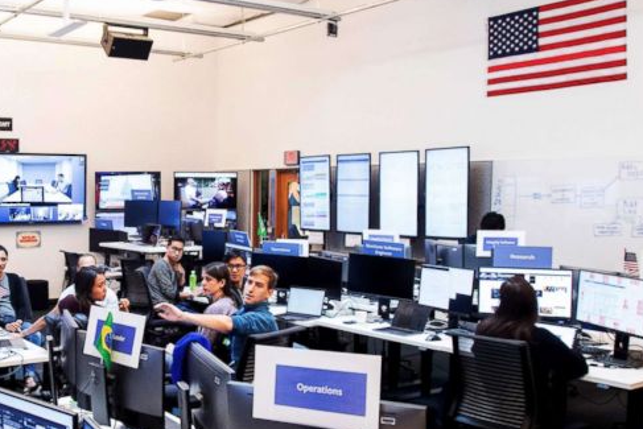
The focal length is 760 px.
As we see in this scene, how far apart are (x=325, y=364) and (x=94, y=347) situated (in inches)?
50.3

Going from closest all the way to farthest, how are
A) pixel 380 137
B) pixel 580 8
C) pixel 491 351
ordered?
pixel 491 351
pixel 580 8
pixel 380 137

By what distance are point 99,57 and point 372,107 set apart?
439 centimetres

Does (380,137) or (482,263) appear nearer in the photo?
(482,263)

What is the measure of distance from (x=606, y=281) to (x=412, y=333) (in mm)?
1449

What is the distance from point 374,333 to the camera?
610 cm

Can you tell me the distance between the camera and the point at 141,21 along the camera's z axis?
1104 centimetres

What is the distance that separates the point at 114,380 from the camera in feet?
9.80

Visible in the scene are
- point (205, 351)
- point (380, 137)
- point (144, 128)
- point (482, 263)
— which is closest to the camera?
point (205, 351)

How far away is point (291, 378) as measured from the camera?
217 cm

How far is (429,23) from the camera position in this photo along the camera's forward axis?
935 cm

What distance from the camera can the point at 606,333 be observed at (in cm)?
594

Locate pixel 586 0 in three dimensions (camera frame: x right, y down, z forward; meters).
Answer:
(2.44, -1.98, 7.91)

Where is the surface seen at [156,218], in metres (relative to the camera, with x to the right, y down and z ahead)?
(-2.46, 0.05, 11.24)

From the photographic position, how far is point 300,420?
215 centimetres

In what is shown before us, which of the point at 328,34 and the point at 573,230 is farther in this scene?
the point at 328,34

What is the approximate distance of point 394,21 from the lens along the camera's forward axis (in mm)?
9757

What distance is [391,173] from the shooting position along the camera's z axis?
31.2 feet

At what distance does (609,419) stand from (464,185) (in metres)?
3.15

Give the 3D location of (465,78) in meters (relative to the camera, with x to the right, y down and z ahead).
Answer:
(1.54, -1.47, 8.97)

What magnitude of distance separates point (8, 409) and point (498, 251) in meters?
4.77

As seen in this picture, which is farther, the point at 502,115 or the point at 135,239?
the point at 135,239

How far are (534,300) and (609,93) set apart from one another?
415cm
